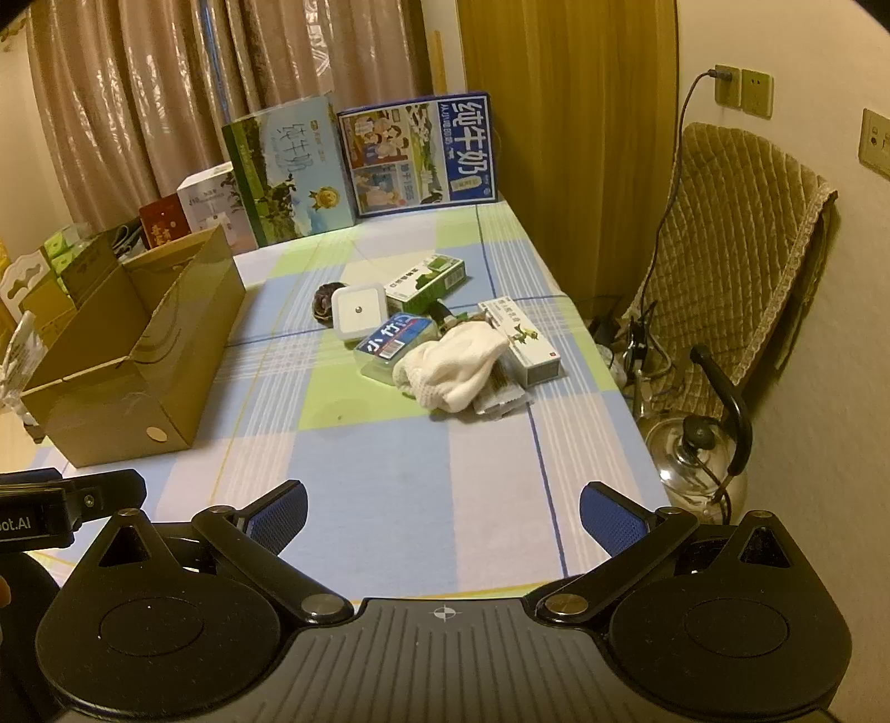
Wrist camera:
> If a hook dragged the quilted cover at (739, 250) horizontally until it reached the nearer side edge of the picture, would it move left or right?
right
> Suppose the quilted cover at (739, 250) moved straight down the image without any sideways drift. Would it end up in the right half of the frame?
yes
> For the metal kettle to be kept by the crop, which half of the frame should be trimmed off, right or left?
left
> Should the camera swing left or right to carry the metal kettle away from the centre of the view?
left
